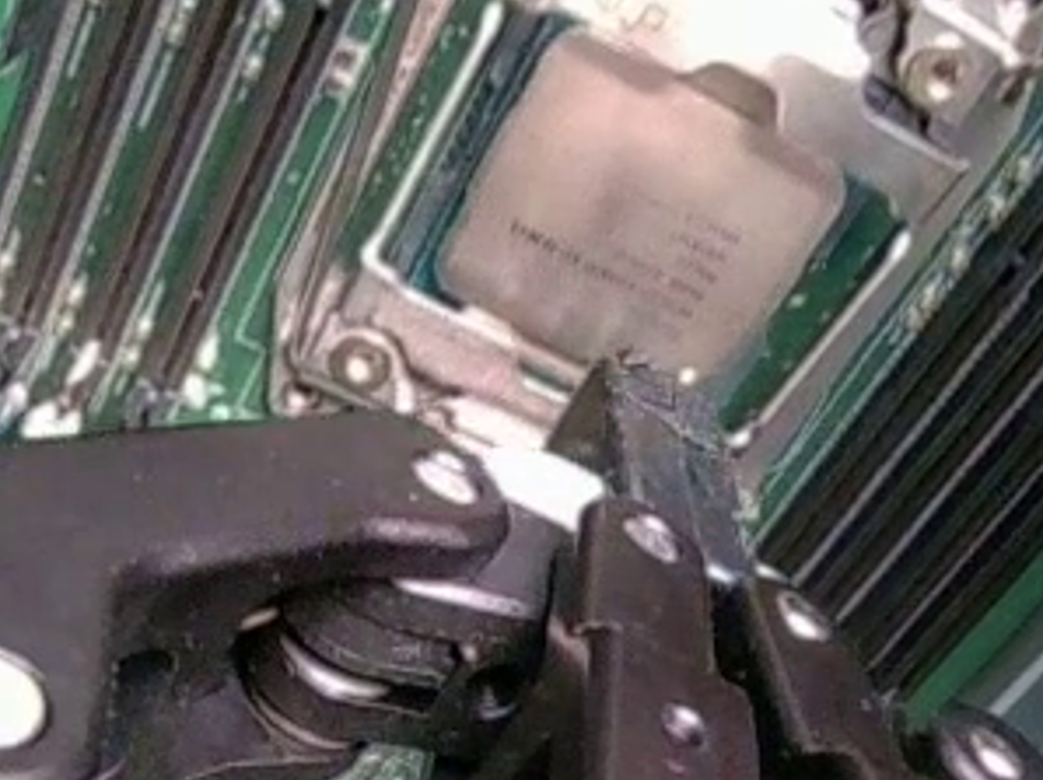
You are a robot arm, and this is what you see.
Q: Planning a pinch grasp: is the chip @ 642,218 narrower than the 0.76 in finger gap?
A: No
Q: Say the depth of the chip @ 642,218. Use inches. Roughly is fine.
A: Estimated at 7 in.
